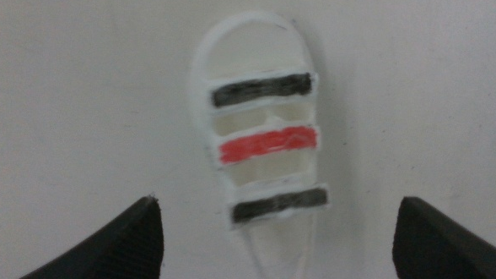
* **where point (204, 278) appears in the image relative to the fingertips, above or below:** below
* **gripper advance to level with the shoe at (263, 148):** 0.031 metres
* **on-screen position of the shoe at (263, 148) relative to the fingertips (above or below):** above
